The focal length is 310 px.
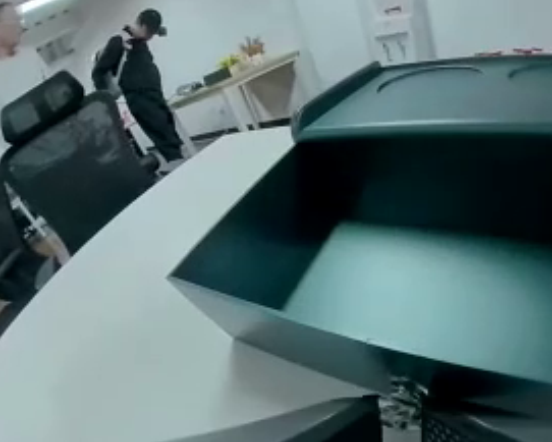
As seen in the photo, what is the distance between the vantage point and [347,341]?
0.273 feet

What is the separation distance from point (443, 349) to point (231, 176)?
1.128 feet

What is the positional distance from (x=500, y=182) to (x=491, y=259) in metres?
0.042

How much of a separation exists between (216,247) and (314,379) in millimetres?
83

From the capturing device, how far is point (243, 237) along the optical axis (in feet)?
0.591

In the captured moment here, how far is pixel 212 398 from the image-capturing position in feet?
0.509

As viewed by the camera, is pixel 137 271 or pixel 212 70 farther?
pixel 212 70

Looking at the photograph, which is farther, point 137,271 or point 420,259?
point 137,271

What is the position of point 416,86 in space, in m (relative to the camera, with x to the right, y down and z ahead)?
(0.093, -0.099, 0.195)

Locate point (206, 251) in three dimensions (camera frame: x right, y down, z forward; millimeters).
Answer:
(-36, 15, 166)

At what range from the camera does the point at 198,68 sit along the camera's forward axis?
3793mm

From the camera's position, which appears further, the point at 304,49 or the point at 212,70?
the point at 212,70

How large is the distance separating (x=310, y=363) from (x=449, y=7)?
2539mm

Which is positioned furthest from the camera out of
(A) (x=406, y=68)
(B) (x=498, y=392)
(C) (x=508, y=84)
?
(A) (x=406, y=68)

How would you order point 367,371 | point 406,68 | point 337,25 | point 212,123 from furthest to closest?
point 212,123 → point 337,25 → point 406,68 → point 367,371

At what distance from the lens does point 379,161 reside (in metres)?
0.171

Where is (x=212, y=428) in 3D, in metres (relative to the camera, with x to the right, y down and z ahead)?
(-0.038, 0.100, 0.141)

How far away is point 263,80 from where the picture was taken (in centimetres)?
335.6

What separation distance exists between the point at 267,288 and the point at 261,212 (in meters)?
0.045

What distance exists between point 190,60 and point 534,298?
14.357 ft

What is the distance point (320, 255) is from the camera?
19.9cm

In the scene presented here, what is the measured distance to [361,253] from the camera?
183 mm

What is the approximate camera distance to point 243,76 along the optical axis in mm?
2500
